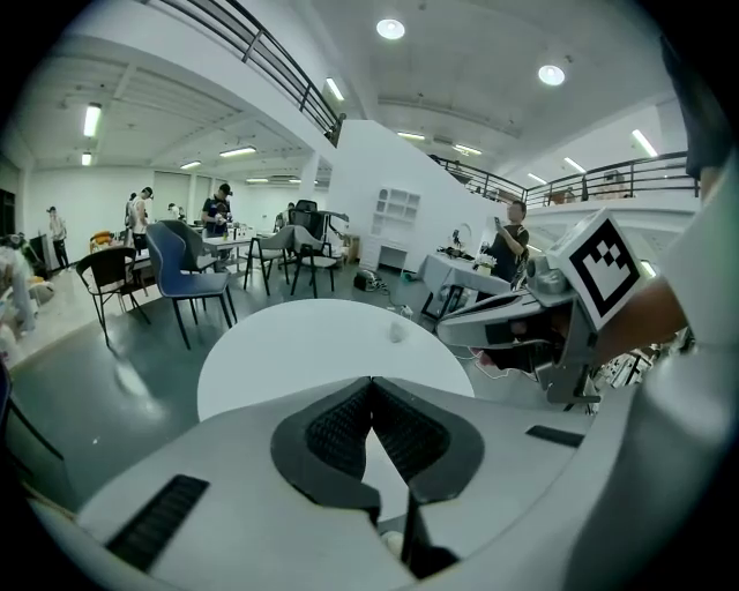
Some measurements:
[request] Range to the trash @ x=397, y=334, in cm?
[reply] roughly 41.3 cm
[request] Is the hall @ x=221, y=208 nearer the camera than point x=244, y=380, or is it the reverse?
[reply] point x=244, y=380
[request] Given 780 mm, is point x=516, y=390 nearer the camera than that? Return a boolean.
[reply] false
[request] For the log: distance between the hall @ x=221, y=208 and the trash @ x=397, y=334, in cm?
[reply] roughly 342.7 cm
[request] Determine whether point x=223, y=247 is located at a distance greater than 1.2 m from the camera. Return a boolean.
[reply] true
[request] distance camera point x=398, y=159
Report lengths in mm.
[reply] roughly 3563 mm
